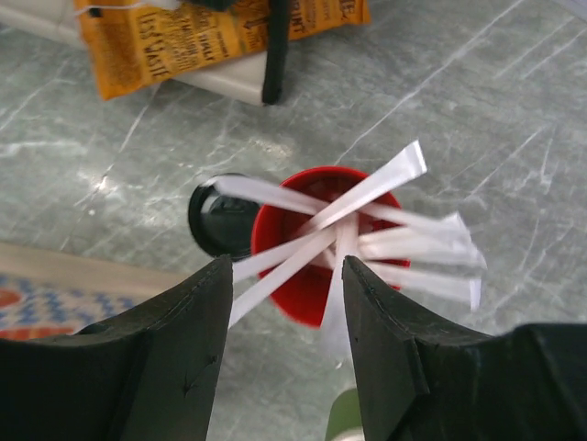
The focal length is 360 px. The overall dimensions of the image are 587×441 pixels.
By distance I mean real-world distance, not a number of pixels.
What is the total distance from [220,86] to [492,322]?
14.63 inches

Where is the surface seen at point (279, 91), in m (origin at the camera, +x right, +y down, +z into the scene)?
(-0.021, -0.128, 0.363)

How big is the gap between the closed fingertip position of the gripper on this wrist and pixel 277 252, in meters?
0.100

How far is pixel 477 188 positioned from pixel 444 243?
0.221 meters

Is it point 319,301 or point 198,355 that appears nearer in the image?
point 198,355

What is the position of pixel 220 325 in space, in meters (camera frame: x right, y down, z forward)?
(-0.028, 0.037, 0.124)

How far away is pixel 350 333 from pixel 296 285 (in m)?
0.155

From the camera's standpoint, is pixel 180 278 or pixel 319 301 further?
pixel 180 278

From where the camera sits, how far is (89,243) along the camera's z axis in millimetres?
417

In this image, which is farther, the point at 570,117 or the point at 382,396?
the point at 570,117

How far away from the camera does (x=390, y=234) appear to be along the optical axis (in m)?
0.225

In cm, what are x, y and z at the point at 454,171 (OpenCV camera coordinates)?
(15.8, -4.8, 36.8)

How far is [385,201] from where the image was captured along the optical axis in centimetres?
23.3

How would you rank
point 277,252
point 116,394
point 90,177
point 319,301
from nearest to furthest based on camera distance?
1. point 116,394
2. point 277,252
3. point 319,301
4. point 90,177

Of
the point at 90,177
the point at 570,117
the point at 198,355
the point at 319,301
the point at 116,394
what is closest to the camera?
the point at 116,394

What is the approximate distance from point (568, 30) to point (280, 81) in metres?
0.284

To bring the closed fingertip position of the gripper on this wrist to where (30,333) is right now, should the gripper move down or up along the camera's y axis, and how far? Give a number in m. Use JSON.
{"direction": "down", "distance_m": 0.053}

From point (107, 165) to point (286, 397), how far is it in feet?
1.085

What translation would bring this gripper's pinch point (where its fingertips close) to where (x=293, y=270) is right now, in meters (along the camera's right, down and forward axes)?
(0.001, 0.017, 0.100)

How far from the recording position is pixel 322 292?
29.1 cm

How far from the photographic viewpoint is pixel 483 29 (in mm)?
355

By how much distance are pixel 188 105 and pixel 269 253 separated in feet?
0.763

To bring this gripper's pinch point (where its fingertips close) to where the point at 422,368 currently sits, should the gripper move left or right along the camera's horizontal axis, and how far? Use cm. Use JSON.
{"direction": "right", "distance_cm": 2.4}

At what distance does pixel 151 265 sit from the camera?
1.347 feet

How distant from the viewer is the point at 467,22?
0.356 metres

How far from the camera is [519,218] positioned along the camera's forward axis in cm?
36.4

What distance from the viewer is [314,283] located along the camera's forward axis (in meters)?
0.301
